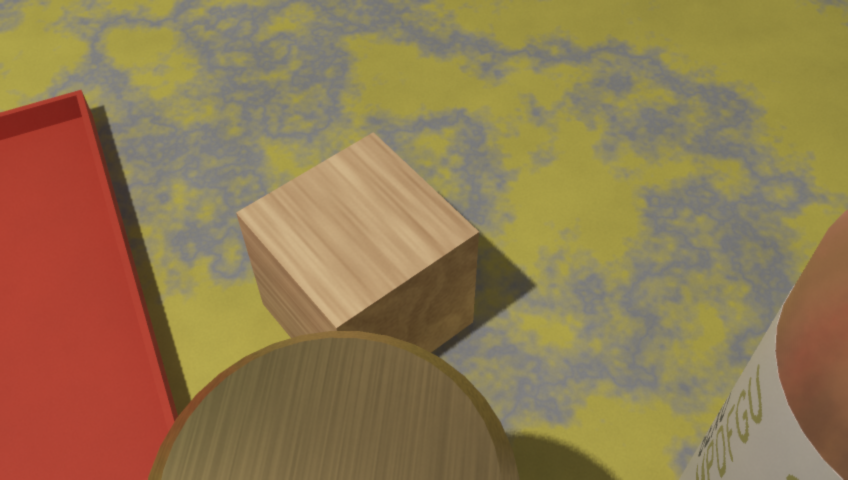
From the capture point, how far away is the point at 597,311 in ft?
1.058

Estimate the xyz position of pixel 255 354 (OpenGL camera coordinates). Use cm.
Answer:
(-3.6, -2.5, -19.1)

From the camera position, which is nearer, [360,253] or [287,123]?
[360,253]

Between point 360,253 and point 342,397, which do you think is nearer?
point 342,397

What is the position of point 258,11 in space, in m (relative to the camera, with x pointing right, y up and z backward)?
(-0.078, 0.108, -0.422)

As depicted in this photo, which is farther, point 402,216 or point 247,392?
point 402,216

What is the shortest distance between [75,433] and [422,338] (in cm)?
11.8

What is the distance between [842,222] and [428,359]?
85 mm

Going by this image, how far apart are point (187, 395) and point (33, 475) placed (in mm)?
53

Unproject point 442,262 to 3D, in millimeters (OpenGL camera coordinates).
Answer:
(6, -7, -274)

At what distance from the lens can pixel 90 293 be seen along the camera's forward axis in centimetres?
32.6

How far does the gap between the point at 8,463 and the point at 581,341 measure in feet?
0.640

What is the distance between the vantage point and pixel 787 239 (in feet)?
1.117

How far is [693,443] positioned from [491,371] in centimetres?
7.0

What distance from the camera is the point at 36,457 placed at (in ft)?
0.947

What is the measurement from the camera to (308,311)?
0.274 meters

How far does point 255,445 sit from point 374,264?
0.100 metres

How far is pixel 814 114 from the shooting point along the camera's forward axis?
379 millimetres

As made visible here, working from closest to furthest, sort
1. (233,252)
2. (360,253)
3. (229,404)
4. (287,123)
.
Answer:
(229,404) → (360,253) → (233,252) → (287,123)

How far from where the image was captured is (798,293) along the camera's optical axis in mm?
169

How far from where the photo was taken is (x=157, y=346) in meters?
0.313

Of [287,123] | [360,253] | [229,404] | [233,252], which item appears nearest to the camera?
[229,404]

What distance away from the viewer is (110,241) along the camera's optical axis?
13.36 inches
